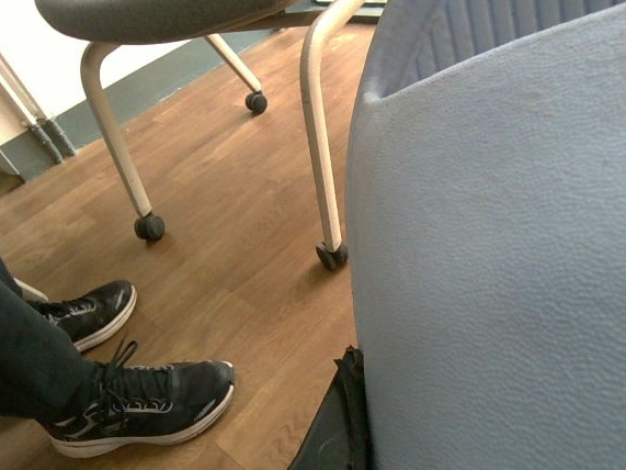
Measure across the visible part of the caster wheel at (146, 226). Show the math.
True span ~ 5.9 cm
Edges: (134, 226), (164, 226)
Span in the image = 164 - 134 = 30 px
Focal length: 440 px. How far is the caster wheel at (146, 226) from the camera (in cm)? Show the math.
Depth = focal length * true span / span in the image = 440 * 5.9 / 30 = 86.5 cm
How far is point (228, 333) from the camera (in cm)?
71.4
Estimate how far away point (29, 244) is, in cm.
102.4
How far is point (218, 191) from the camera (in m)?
0.995
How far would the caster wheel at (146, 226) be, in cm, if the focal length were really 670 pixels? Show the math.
Depth = focal length * true span / span in the image = 670 * 5.9 / 30 = 131.8 cm
